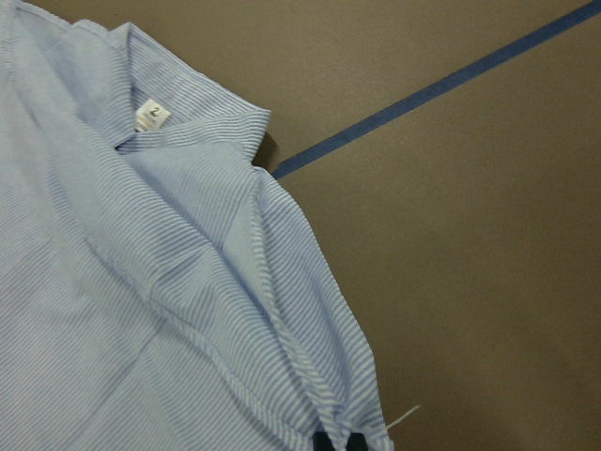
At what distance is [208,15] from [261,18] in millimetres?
45

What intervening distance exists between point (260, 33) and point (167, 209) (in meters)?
0.171

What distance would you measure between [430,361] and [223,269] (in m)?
0.114

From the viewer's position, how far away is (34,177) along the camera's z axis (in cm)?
26.8

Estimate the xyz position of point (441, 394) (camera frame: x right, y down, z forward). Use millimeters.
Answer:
(69, 84, 215)

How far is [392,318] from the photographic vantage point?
232mm

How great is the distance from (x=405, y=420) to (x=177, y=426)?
0.364ft

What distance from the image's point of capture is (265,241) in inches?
8.47

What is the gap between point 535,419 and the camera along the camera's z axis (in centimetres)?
20.4

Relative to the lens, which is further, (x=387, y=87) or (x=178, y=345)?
(x=387, y=87)

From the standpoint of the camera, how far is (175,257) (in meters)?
0.212

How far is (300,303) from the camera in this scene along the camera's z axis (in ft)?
0.637

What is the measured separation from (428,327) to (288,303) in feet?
0.267

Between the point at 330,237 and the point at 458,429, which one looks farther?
the point at 330,237

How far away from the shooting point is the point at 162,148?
260 mm

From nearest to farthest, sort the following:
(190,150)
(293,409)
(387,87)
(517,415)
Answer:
(293,409) → (517,415) → (190,150) → (387,87)

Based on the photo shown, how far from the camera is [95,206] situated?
0.750 ft

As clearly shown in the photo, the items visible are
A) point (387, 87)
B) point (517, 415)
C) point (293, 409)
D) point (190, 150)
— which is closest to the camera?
point (293, 409)

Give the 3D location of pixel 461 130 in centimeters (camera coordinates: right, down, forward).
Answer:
(9.6, -5.7, 26.2)

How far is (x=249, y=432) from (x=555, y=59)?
273 mm

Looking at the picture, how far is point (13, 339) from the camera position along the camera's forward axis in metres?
0.250

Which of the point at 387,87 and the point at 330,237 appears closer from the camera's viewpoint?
the point at 330,237

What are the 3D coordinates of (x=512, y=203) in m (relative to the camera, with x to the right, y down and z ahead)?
(0.117, -0.011, 0.241)
